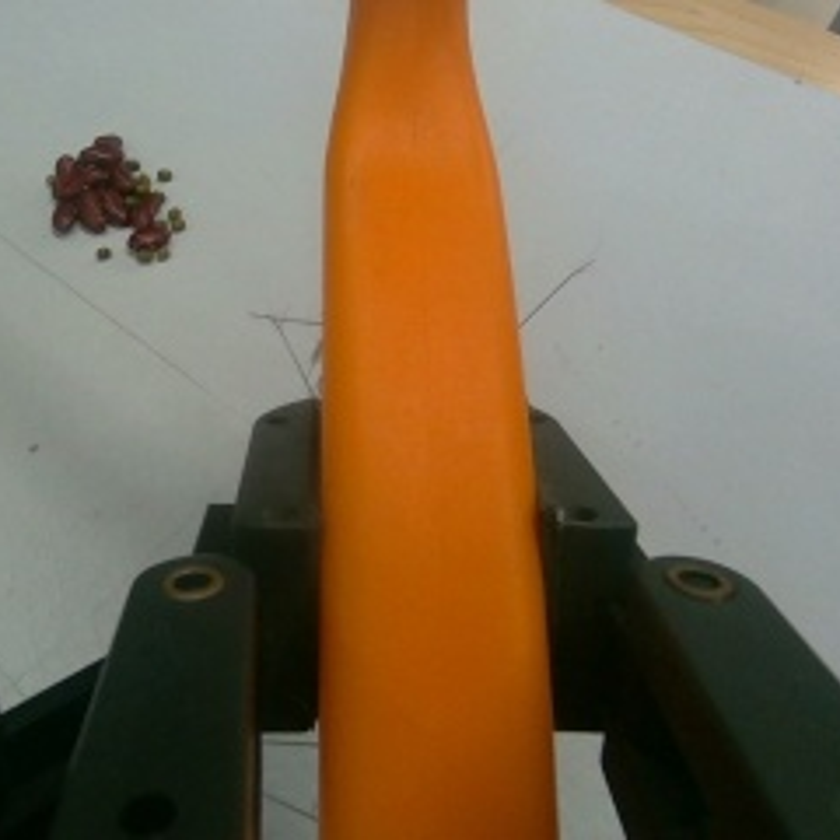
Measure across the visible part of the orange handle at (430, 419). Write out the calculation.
Actual size ≈ 2.3 cm
Opposite edges: (323, 419), (526, 419)
Apparent size = 526 - 323 = 203 px
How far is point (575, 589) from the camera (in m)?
0.076
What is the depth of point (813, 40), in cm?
39.9
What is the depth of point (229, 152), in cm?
29.7
